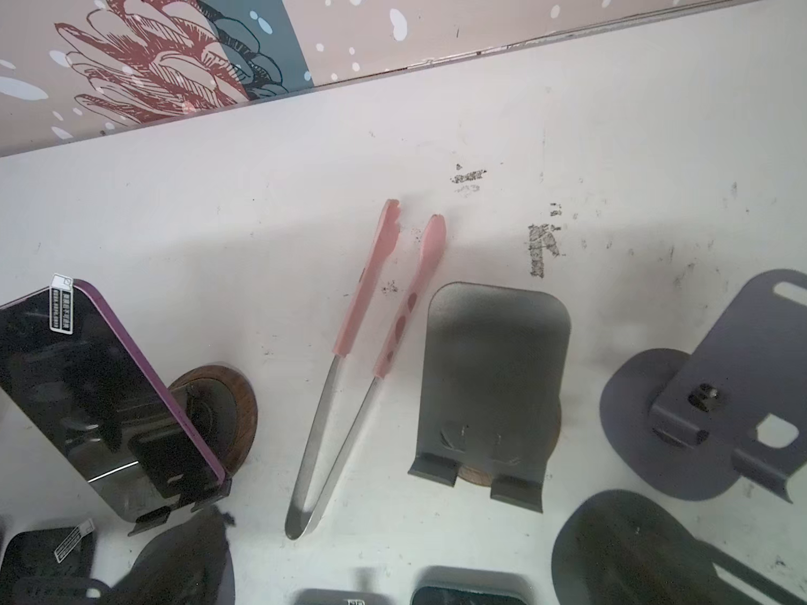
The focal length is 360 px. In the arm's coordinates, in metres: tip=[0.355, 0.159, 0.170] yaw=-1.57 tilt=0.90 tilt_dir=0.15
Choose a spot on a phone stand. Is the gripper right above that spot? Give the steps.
Phone stand: at (787, 365)
Spot straight below the gripper: (447, 501)
Offset right in the picture ≈ 0.151 m
Offset up in the picture ≈ 0.051 m
Picture right, in the arm's axes = (cos(yaw), sin(yaw)) = (cos(-1.57), sin(-1.57)) = (0.001, -1.000)
Picture up, in the arm's axes = (-sin(yaw), cos(yaw)) = (1.000, 0.001)
Move = offset right × picture right + offset up × picture up = 0.151 × (0.001, -1.000) + 0.051 × (1.000, 0.001) = (0.051, -0.151) m
Target = tip + move = (0.355, 0.159) + (0.051, -0.151) = (0.406, 0.008) m
Length of the move = √(0.051² + (-0.151)²) = 0.159 m
Lined up (within 0.02 m)? 0.159 ≥ 0.02, so no
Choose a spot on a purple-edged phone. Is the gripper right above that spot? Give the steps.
Purple-edged phone: at (82, 383)
Spot straight below the gripper: (447, 501)
Offset right in the picture ≈ -0.190 m
Offset up in the picture ≈ 0.059 m
Picture right, in the arm's axes = (cos(yaw), sin(yaw)) = (cos(-1.57), sin(-1.57)) = (0.001, -1.000)
Picture up, in the arm's axes = (-sin(yaw), cos(yaw)) = (1.000, 0.001)
Move = offset right × picture right + offset up × picture up = -0.190 × (0.001, -1.000) + 0.059 × (1.000, 0.001) = (0.059, 0.190) m
Target = tip + move = (0.355, 0.159) + (0.059, 0.190) = (0.414, 0.349) m
Length of the move = √(0.059² + 0.190²) = 0.199 m
Lined up (within 0.02 m)? 0.199 ≥ 0.02, so no
